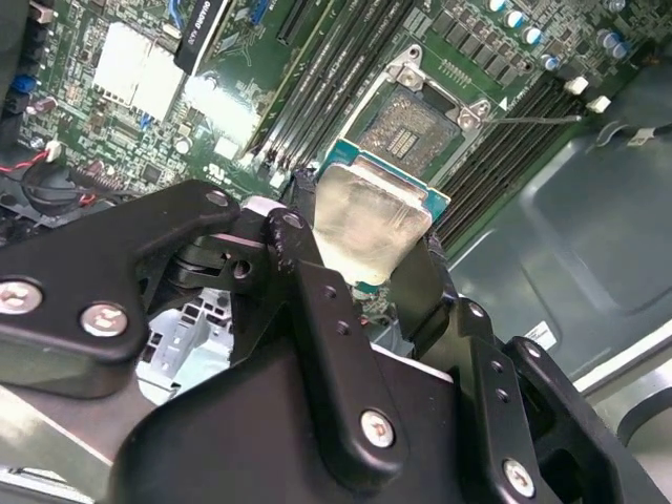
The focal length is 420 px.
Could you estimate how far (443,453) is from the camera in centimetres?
7.2

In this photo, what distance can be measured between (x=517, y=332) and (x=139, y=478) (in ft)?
0.75

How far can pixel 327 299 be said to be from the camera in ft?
0.28

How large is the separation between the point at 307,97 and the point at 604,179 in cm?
18.2

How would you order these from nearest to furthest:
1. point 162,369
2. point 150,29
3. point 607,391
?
point 607,391, point 150,29, point 162,369

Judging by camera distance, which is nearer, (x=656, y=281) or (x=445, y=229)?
(x=656, y=281)

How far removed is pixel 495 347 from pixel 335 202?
6.8 cm

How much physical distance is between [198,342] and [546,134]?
263 millimetres

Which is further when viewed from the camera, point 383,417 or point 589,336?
point 589,336

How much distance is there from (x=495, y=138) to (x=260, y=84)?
15.2 centimetres

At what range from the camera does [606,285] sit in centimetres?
20.4

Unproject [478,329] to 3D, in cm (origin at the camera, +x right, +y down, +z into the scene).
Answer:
(3.9, 2.1, 11.1)

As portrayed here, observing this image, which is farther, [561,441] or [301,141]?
[301,141]

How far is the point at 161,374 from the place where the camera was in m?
0.29

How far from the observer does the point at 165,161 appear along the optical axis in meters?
0.28

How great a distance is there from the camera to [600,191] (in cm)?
23.7

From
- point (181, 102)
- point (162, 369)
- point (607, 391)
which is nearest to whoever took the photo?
point (607, 391)

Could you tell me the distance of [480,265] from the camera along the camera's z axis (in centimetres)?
29.5

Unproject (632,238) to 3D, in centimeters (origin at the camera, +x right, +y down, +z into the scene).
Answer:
(14.8, -0.6, 20.5)

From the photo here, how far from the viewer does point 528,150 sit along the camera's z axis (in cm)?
27.4

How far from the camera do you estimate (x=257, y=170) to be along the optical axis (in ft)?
0.93

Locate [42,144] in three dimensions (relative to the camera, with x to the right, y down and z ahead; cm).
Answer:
(-19.6, -7.1, 27.6)
